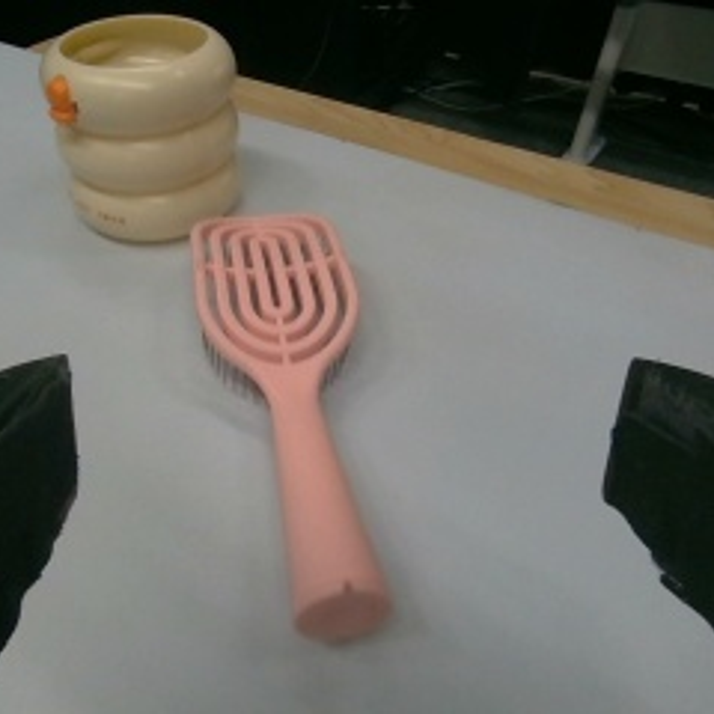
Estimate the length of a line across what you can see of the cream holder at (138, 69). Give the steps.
Real span ≈ 9.5 cm
Opposite edges: (58, 132), (236, 123)
Span in the image = √((236 - 58)² + (132 - 123)²) = 178 px
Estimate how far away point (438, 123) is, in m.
1.830
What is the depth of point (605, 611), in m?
0.219
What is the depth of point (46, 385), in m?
0.084
